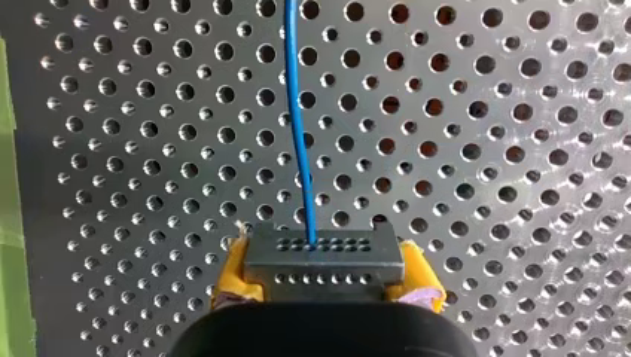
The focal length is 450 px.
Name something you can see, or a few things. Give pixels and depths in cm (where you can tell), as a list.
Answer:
- dark grey connector [323,258]: 11.7 cm
- blue cable [298,118]

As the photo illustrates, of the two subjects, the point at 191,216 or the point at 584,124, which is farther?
the point at 191,216

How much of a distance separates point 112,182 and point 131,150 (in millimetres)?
21

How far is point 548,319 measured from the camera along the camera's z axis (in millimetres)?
239

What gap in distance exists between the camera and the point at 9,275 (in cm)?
26.7

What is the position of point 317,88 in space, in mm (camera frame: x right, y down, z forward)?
(0, -49, 214)

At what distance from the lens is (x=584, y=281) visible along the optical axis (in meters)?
0.23

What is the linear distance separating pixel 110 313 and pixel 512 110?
0.25m

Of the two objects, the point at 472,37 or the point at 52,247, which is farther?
the point at 52,247

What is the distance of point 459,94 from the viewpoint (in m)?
0.21

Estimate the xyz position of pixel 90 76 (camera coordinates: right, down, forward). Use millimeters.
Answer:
(-113, -57, 224)

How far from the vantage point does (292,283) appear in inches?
4.62

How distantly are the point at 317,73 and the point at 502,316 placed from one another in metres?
0.16

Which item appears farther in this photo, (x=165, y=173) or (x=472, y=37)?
(x=165, y=173)

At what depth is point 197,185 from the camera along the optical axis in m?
0.24

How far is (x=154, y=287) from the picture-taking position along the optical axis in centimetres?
25.9

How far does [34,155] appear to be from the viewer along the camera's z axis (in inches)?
9.46

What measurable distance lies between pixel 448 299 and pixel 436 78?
0.389 ft
